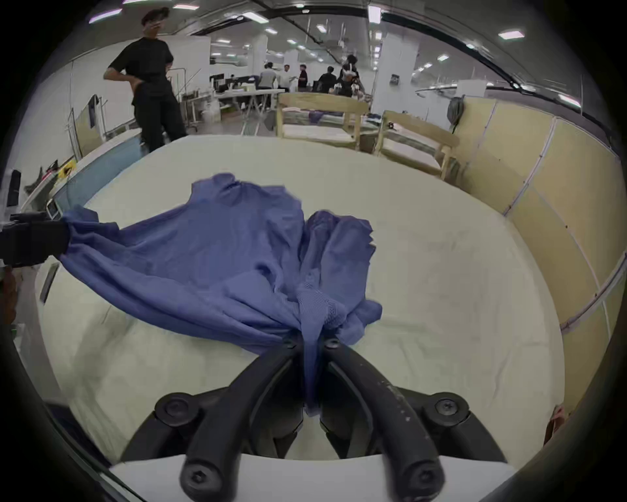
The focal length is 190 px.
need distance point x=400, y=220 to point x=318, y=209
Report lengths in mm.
Best guess: 200 mm.
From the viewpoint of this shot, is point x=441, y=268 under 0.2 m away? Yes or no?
no
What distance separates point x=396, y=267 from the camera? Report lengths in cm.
The camera is 31.1 cm from point x=396, y=267.
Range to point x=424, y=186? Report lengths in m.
Approximately 0.588 m.
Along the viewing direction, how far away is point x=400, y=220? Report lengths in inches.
Its depth is about 16.2 in.
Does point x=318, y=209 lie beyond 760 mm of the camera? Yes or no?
no
